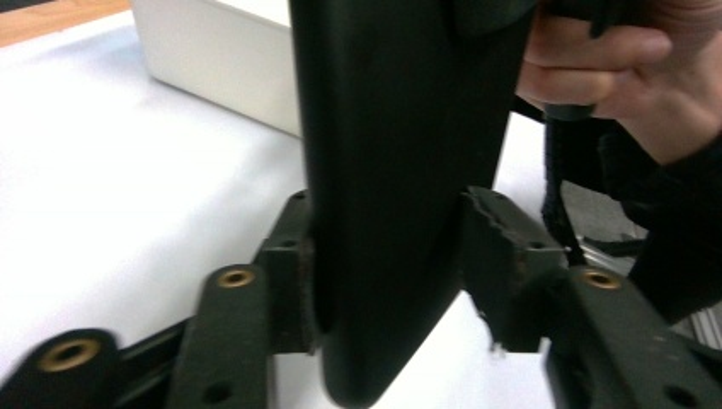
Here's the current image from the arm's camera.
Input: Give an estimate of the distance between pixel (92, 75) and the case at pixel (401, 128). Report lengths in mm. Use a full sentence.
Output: A straight line from pixel (92, 75) to the case at pixel (401, 128) would be 348 millimetres long.
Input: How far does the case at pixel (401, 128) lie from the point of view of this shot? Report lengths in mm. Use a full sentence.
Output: Measured from the camera, the case at pixel (401, 128) is 96 millimetres away.
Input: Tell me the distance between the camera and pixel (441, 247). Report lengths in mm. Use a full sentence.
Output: From the viewpoint of this photo, pixel (441, 247) is 116 millimetres away.
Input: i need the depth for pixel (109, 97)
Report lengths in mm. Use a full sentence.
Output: Pixel (109, 97) has a depth from the camera of 307 millimetres.
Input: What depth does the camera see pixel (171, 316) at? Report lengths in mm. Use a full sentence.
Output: As far as I can tell, pixel (171, 316) is 196 millimetres from the camera.
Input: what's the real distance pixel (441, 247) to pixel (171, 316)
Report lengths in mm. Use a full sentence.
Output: The distance separating pixel (441, 247) and pixel (171, 316) is roughly 156 millimetres.
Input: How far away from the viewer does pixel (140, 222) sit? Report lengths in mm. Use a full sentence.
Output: The z-distance from the camera to pixel (140, 222) is 231 millimetres.
